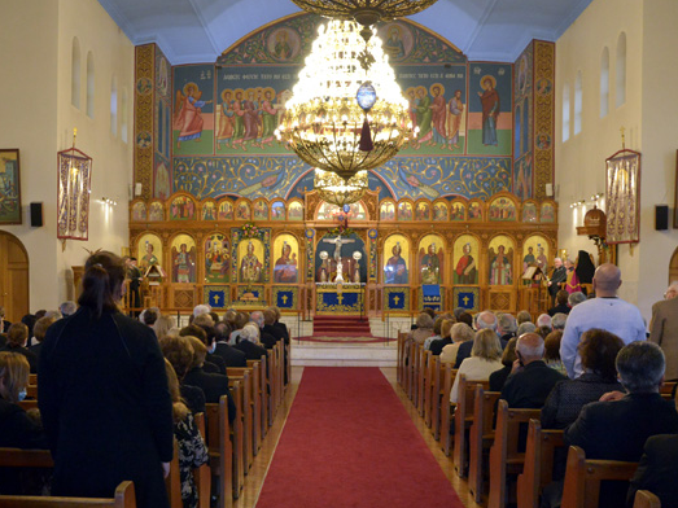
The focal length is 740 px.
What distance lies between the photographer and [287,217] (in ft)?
67.4

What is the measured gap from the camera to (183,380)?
4838 millimetres

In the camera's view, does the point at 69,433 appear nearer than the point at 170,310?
Yes

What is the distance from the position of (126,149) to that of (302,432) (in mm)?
14072

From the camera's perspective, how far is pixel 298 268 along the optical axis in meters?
20.6

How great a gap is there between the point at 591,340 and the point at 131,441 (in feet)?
7.80

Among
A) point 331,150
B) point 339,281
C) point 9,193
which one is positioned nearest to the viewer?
point 331,150

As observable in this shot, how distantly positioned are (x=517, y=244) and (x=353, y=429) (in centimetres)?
1308

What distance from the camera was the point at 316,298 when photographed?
18290 millimetres

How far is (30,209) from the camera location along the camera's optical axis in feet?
47.9

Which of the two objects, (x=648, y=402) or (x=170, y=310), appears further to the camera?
(x=170, y=310)

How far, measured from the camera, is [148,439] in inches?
114

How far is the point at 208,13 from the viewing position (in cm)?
1964

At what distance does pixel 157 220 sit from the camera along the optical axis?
20157 millimetres

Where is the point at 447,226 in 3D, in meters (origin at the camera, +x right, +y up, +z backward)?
(2.97, 0.75, -20.20)

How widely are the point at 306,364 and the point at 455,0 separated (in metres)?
11.5

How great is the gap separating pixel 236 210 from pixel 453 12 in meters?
8.07

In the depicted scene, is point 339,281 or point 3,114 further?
point 339,281

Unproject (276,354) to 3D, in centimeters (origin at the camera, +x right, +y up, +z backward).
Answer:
(-78, -127, -933)

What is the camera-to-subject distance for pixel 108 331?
2796 millimetres

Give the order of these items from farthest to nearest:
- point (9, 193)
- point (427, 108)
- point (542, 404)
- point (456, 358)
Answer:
1. point (427, 108)
2. point (9, 193)
3. point (456, 358)
4. point (542, 404)

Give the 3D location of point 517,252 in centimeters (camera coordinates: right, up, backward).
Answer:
(482, 5, -1992)

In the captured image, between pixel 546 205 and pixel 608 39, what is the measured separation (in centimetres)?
514
